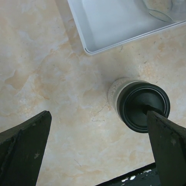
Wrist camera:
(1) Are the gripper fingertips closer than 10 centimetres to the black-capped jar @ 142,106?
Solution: yes
